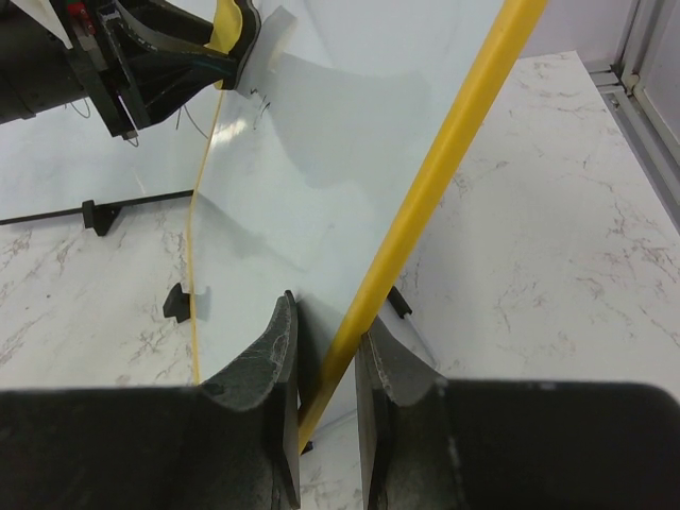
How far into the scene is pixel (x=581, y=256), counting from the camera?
Approx. 31.5 cm
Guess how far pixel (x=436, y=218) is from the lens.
Approx. 37.2 cm
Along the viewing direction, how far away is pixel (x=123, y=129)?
Approx. 26.9 cm
